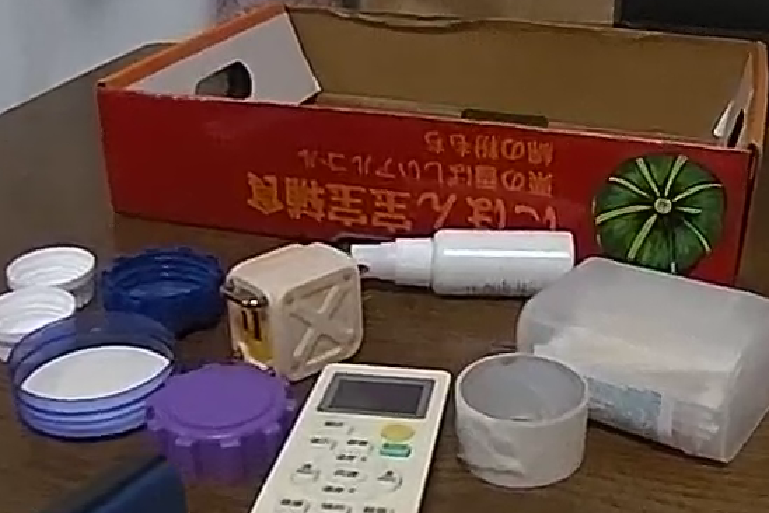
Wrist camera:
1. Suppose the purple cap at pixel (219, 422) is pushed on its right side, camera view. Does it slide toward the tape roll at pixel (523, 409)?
No.
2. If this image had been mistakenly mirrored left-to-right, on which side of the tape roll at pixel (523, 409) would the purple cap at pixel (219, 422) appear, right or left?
Right.
